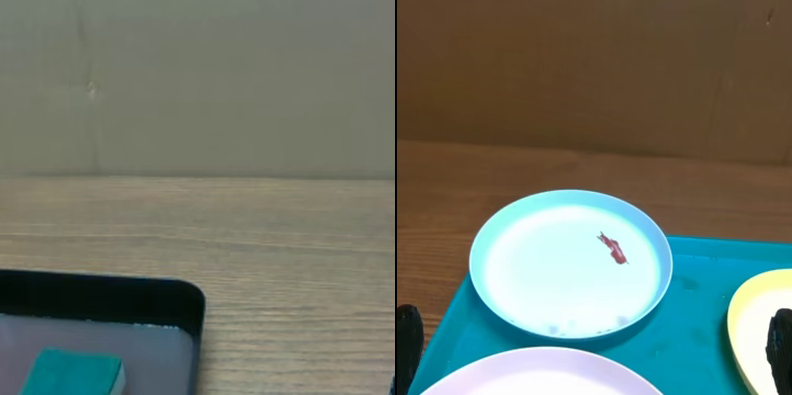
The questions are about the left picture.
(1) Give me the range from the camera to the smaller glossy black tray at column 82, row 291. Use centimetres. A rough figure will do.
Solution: about 37 cm
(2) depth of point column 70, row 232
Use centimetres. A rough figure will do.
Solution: about 51 cm
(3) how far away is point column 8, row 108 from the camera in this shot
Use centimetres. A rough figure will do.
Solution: about 61 cm
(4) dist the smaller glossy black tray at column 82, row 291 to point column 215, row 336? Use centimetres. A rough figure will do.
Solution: about 11 cm
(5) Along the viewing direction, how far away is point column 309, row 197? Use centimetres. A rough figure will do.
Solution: about 58 cm
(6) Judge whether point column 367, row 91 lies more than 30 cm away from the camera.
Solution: yep
